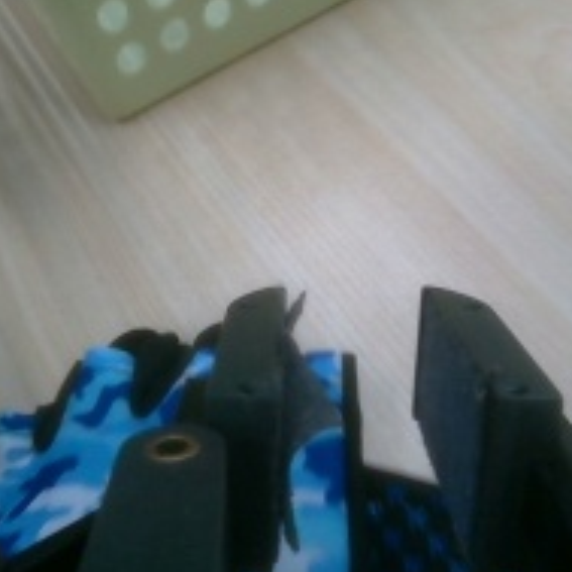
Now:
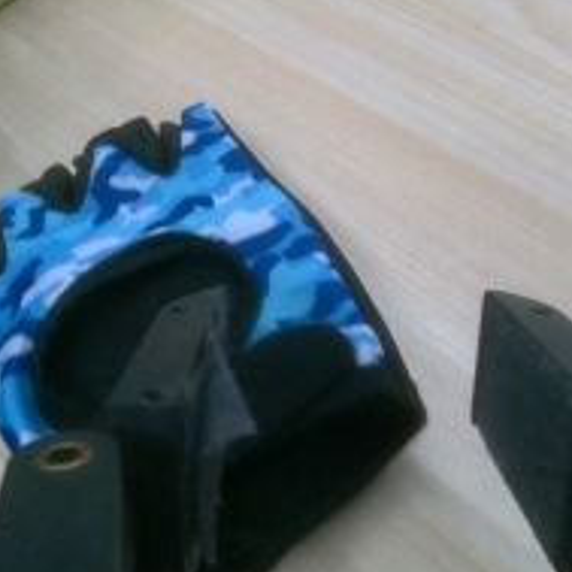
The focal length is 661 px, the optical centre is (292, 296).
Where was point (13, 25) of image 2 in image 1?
[194, 116]
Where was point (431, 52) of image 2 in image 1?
out of view
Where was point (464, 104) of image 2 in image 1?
out of view
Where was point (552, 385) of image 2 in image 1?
on the gripper
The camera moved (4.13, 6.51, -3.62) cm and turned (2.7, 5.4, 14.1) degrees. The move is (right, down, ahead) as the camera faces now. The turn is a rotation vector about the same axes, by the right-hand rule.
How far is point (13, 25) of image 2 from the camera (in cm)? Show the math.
Same point in image 1: (194, 116)
Lens distortion: small
Without the rotation = (194, 116) rotated by (-2.7, -5.4, -14.1) degrees = (93, 182)
Disparity in y = 182 - 25 = 157 px
Pixels from centre = 182 - 296 = -114 px
Depth = (focal length * move down - pixels from centre * move ahead) / disparity = (661 * 6.51 - (-114) * (-3.62)) / 157 = (4303.11 - 412.68) / 157 = 3890.43 / 157 = 24.8 cm
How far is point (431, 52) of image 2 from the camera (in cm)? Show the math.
Same point in image 1: out of view, so can't triangulate
Depth by eye ≈ 20.7 cm
